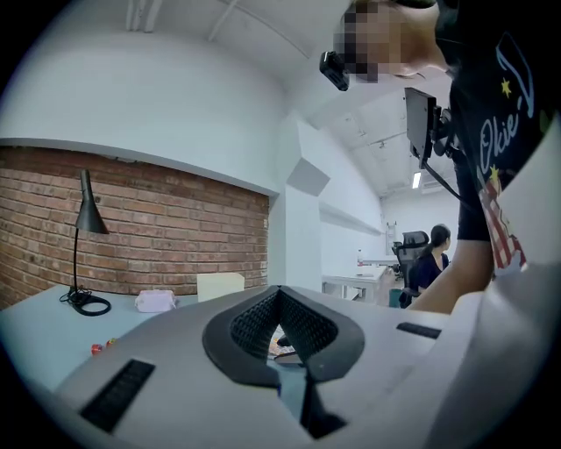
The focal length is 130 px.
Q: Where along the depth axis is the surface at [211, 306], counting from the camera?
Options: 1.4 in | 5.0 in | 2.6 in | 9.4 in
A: 2.6 in
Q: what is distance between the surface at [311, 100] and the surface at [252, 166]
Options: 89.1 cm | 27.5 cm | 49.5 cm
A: 89.1 cm
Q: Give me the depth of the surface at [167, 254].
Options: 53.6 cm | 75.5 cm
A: 53.6 cm
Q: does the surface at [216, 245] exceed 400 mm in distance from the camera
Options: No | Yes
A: Yes
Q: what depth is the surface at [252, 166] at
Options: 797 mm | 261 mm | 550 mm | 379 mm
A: 797 mm
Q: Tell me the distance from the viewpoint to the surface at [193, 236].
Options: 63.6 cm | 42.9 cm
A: 63.6 cm
